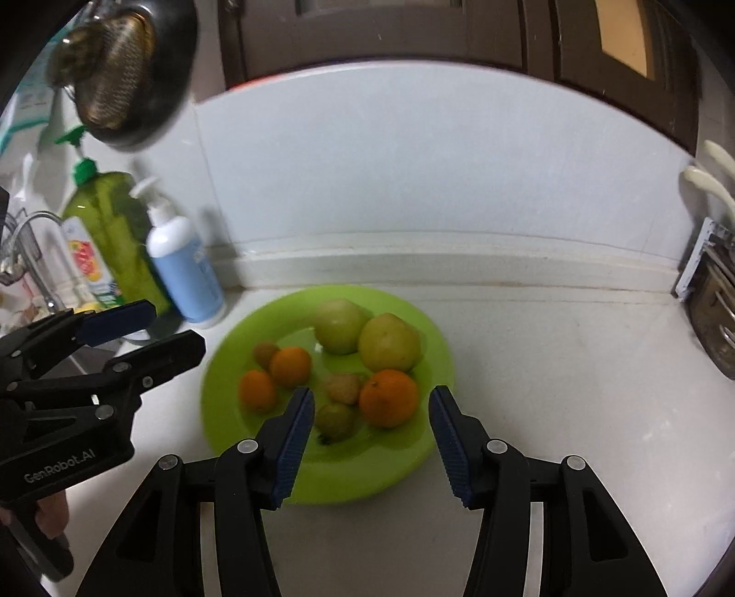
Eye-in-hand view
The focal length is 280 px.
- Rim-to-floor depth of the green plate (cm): 1.6 centimetres
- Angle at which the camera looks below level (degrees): 40 deg
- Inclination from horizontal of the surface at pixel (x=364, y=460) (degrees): 18 deg
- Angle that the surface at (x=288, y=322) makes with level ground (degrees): 26 deg
